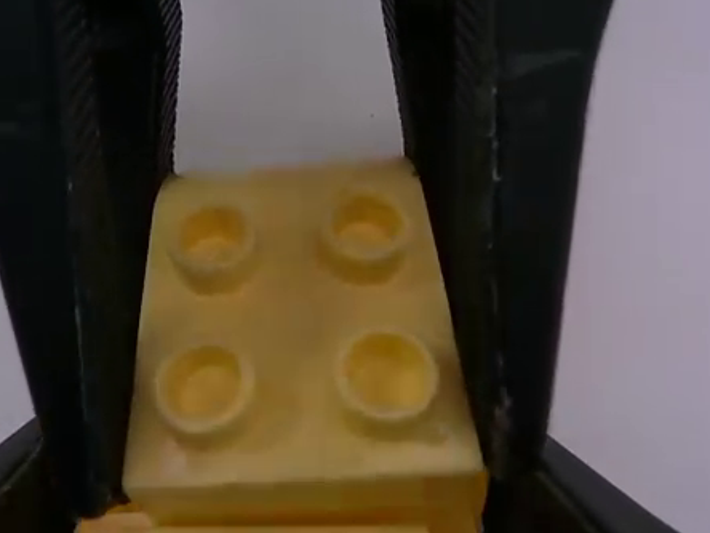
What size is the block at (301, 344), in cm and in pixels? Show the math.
Real size ≈ 3.8 cm
Opposite edges: (298, 168), (305, 522)
Size in pixels = √((305 − 298)² + (522 − 168)²) = 354 px
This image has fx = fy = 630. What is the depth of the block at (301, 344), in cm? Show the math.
Distance = focal length × real size ÷ size in pixels = 630 × 3.8 ÷ 354 = 6.8 cm
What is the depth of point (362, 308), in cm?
6.6
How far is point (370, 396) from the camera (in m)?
0.06
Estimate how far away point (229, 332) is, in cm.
6.6
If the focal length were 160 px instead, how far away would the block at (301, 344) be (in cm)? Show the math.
Distance = focal length × real size ÷ size in pixels = 160 × 3.8 ÷ 354 = 1.7 cm
